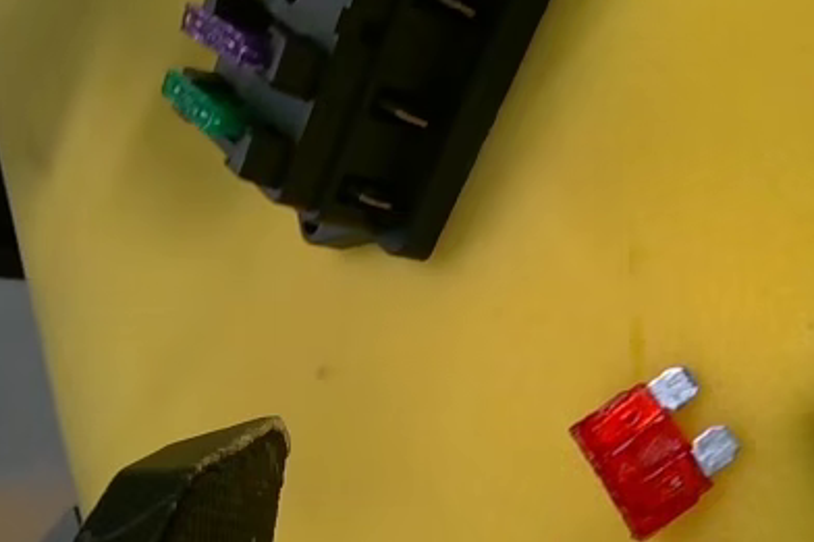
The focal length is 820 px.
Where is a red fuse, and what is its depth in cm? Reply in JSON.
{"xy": [653, 472], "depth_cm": 10.9}
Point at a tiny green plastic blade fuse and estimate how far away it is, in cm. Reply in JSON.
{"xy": [202, 100], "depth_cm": 13.3}
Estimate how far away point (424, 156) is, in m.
0.14
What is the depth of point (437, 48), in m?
0.13
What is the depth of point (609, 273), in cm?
12.2
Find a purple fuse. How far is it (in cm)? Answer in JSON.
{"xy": [237, 46], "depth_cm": 12.4}
